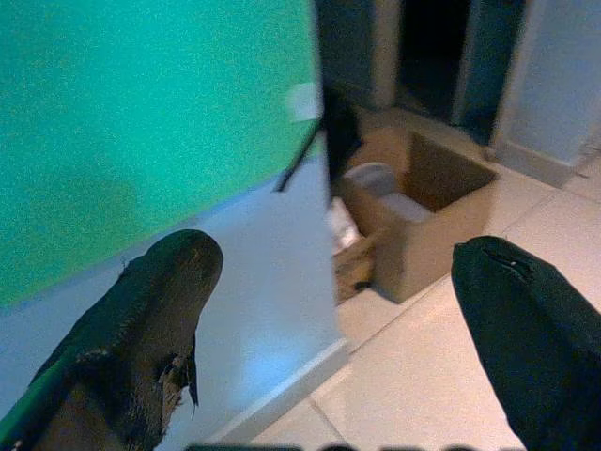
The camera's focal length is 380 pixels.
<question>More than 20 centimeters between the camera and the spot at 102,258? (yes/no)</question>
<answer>yes</answer>
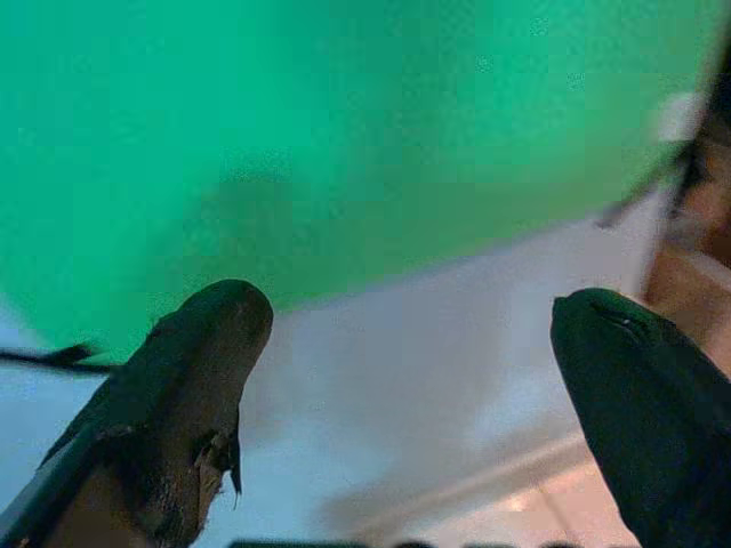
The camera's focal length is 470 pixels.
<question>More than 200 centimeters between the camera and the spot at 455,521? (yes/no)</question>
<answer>no</answer>
